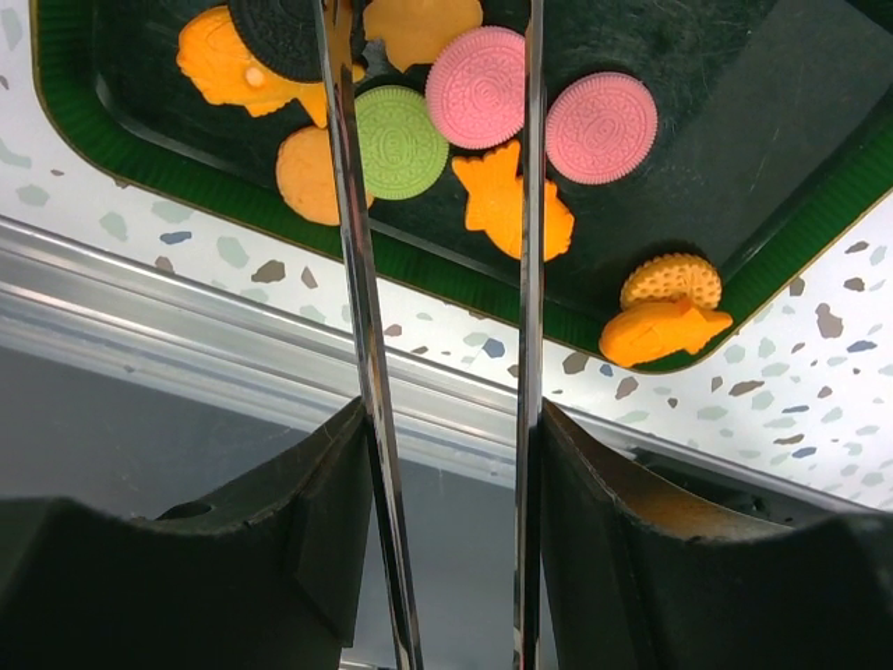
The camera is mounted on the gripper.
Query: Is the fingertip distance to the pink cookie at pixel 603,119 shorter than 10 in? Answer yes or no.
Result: yes
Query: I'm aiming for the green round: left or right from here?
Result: left
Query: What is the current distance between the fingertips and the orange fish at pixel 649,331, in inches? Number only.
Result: 5.7
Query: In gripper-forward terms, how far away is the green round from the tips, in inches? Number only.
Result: 4.6
